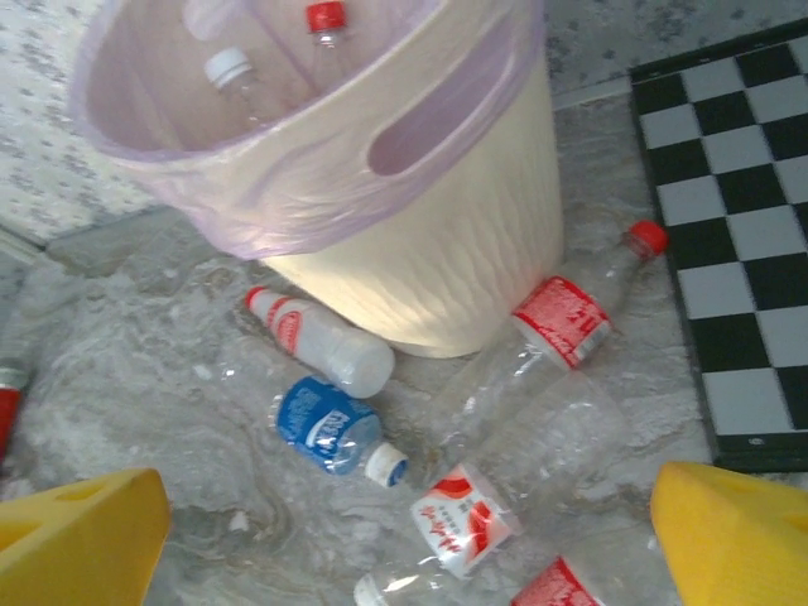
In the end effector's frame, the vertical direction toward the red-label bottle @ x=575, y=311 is down.
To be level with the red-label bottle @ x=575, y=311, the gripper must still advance 0.253 m.
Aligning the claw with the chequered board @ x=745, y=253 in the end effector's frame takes 0.242 m right and 0.044 m down.
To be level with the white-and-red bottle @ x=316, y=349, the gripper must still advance 0.314 m.
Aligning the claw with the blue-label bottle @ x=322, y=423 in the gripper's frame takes 0.067 m left and 0.186 m down.
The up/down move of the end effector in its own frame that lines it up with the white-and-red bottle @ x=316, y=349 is 0.154 m down.
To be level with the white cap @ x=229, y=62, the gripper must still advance 0.330 m.
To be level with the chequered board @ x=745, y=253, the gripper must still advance 0.260 m.
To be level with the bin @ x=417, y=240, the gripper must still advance 0.202 m.
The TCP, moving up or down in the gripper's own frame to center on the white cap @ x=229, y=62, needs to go 0.079 m up.
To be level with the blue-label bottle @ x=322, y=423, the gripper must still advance 0.250 m.
